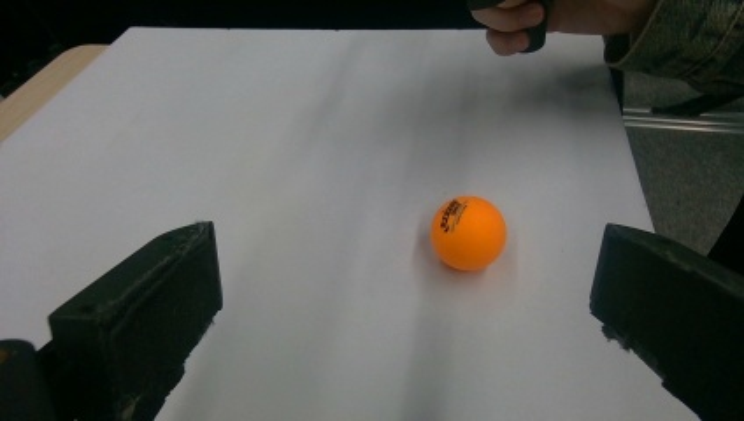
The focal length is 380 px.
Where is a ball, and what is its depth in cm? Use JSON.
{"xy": [467, 232], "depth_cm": 19.2}
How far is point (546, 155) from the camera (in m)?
0.26
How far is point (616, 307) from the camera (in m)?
0.08
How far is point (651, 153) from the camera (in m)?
1.09
